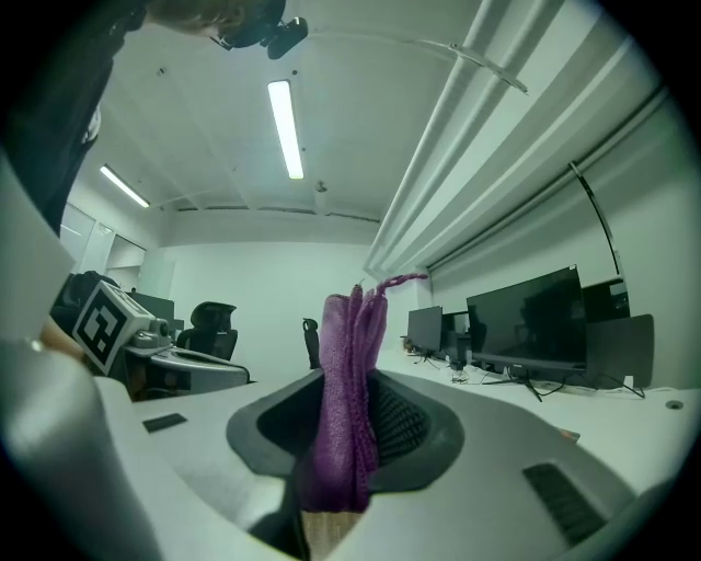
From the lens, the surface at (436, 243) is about 5.0 ft away.
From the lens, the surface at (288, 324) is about 7.6 ft away.
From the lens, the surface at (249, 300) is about 7.6 ft away.
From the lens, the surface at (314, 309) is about 8.0 ft away.
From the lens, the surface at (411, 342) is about 5.3 ft away.
